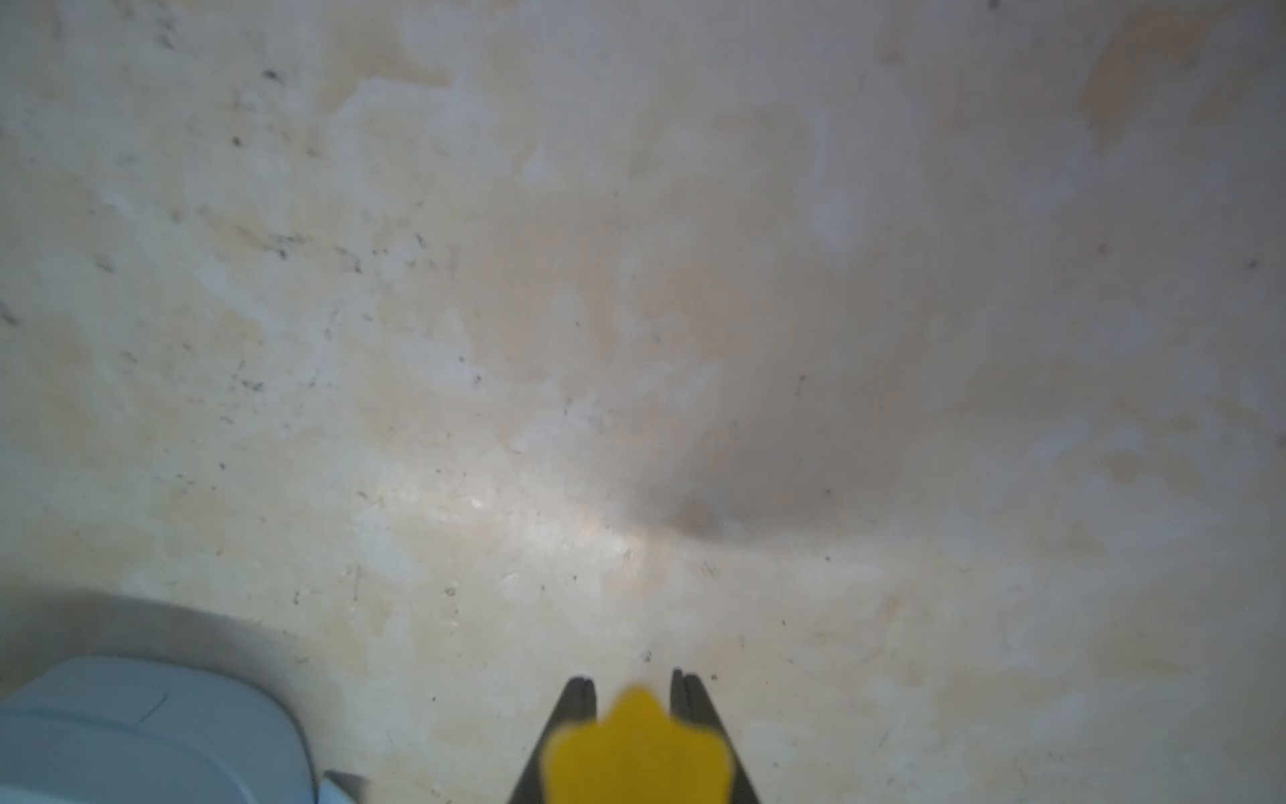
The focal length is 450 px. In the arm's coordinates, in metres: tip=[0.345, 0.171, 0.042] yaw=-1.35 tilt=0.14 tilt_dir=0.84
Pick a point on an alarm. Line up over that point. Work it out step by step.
Alarm: pixel (139, 729)
Where the gripper would land: (646, 579)
Error right in the image ~ -0.145 m
Error up in the image ~ -0.041 m
Image right, in the arm's axes = (cos(yaw), sin(yaw)) = (cos(-1.35), sin(-1.35)) = (0.219, -0.976)
Image up, in the arm's axes = (-sin(yaw), cos(yaw)) = (0.976, 0.219)
Move = error right * image right + error up * image up = -0.145 * (0.219, -0.976) + (-0.041) * (0.976, 0.219) = (-0.072, 0.133) m
New position = tip + move = (0.345, 0.171) + (-0.072, 0.133) = (0.273, 0.304) m
Length of the move = sqrt((-0.072)**2 + 0.133**2) = 0.151 m
Lined up before the move (within 0.02 m)? 0.151 >= 0.02, so no
